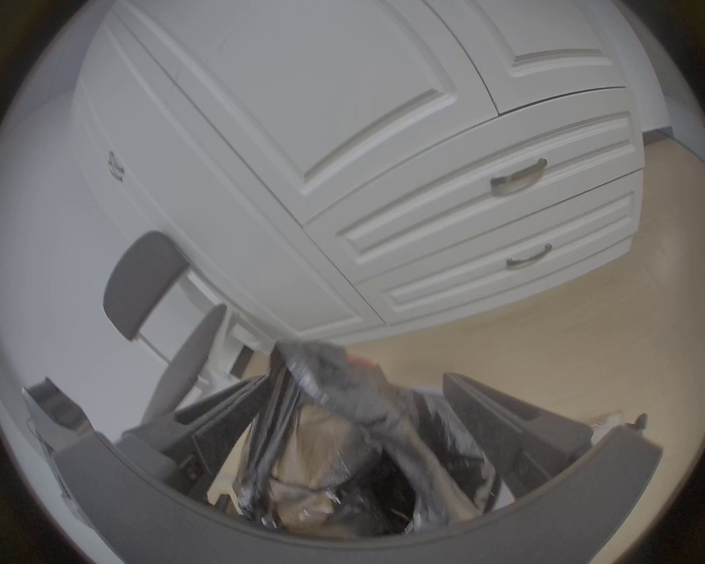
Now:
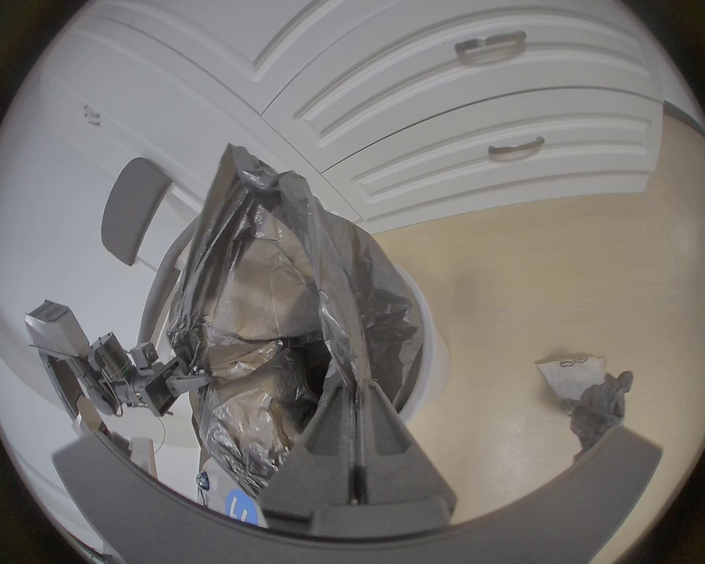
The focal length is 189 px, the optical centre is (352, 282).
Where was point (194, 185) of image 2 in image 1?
[212, 274]
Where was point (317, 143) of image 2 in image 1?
[355, 260]
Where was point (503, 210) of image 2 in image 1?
[516, 305]
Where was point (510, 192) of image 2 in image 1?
[521, 291]
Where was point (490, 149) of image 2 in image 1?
[508, 261]
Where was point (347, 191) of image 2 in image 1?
[376, 301]
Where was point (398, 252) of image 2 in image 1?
[423, 355]
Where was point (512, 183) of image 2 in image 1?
[522, 283]
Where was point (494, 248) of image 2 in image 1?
[514, 344]
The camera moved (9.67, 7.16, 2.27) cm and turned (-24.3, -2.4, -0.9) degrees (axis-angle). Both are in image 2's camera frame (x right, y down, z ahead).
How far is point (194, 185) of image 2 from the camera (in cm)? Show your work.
In image 1: (212, 274)
Lens distortion: too large to triangulate
Estimated depth ≈ 48.1 cm
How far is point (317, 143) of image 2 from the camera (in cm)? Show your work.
In image 1: (355, 260)
Lens distortion: too large to triangulate
Estimated depth ≈ 33.1 cm
